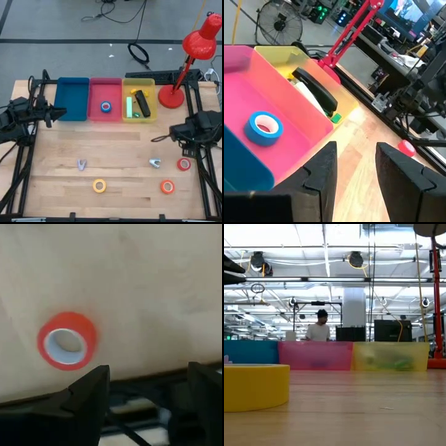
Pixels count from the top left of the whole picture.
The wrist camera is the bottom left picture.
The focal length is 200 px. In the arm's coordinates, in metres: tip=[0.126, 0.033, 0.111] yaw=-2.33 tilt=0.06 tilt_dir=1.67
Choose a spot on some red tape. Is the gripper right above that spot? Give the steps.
Red tape: at (67, 340)
Going straight down, the gripper lands at: (143, 311)
Offset right in the image ~ -0.085 m
Offset up in the image ~ -0.034 m
Image right, in the arm's axes = (cos(yaw), sin(yaw)) = (cos(-2.33), sin(-2.33)) = (-0.688, -0.725)
Image up, in the arm's axes = (-sin(yaw), cos(yaw)) = (0.725, -0.688)
Move = offset right * image right + offset up * image up = -0.085 * (-0.688, -0.725) + (-0.034) * (0.725, -0.688) = (0.034, 0.085) m
Goal = tip + move = (0.126, 0.033) + (0.034, 0.085) = (0.160, 0.118) m
Distance to move = sqrt(0.034**2 + 0.085**2) = 0.092 m
Lined up (within 0.02 m)? 0.092 >= 0.02, so no
